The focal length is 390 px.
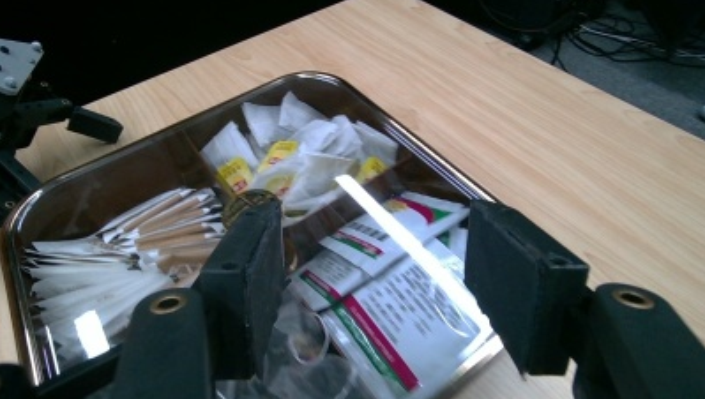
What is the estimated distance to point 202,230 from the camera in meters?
0.243

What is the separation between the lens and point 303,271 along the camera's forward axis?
0.820ft

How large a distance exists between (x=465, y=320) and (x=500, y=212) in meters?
0.125

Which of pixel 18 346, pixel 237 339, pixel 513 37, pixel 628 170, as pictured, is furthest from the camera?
pixel 513 37

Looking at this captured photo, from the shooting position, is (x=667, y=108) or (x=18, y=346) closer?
(x=18, y=346)

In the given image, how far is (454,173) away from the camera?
249mm

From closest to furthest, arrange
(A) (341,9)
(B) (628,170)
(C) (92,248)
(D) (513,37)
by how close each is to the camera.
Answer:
(C) (92,248), (B) (628,170), (A) (341,9), (D) (513,37)

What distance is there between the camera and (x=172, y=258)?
0.221 m

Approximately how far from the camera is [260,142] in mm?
292

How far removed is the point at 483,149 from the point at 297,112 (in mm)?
166

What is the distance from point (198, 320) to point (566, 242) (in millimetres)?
289

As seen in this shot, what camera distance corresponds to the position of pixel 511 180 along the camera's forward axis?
1.056 feet

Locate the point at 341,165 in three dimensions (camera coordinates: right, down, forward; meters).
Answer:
(-0.008, -0.024, 0.270)

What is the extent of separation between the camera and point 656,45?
150.5cm

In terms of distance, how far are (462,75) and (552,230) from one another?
0.201 m

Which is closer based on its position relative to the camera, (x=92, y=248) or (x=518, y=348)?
(x=518, y=348)

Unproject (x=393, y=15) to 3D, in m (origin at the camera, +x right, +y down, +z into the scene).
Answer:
(0.052, -0.238, 0.496)

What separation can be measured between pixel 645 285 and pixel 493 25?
4.974 feet

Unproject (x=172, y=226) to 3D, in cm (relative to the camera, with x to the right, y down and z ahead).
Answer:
(-11.8, 1.8, 24.8)

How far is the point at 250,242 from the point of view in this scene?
78mm

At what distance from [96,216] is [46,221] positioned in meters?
0.031

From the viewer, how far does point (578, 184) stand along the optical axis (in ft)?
1.046

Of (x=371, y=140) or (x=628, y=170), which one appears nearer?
(x=371, y=140)
